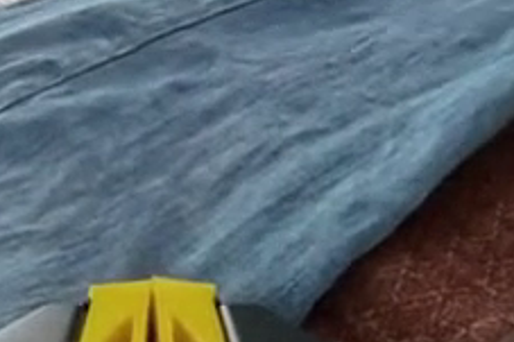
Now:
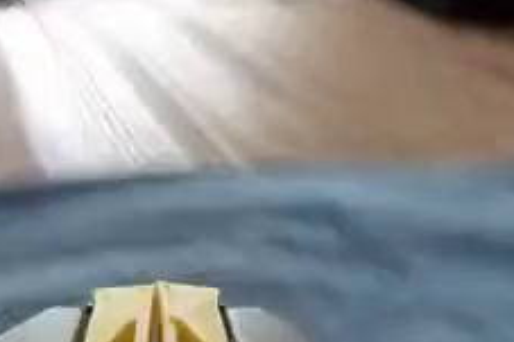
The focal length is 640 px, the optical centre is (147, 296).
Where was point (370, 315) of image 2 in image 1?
[162, 127]
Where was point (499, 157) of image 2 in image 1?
out of view
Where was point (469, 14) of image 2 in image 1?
out of view
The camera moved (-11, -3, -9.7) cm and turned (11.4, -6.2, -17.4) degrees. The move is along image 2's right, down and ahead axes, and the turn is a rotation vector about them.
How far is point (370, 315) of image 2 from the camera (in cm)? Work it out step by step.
Same point in image 1: (162, 127)
Lens distortion: too large to triangulate
Depth ≈ 50.3 cm
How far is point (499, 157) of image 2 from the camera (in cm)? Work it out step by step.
Same point in image 1: out of view, so can't triangulate
Depth ≈ 80.0 cm
